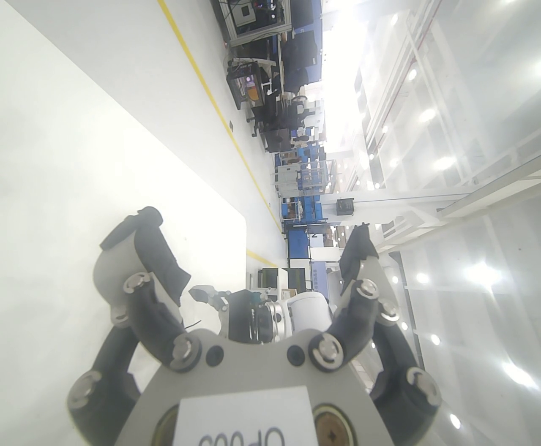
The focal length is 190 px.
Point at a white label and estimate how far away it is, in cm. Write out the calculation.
Pixel: (275, 417)
Opposite edges: (178, 416), (312, 416)
Span in pixels = 312 - 178 = 134 px
Physical span ≈ 3.8 cm
Depth = focal length · physical span / span in pixels = 190 · 3.8 / 134 = 5.4 cm
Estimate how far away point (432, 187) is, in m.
4.393
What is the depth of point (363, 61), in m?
5.382
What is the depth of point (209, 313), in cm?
52.2
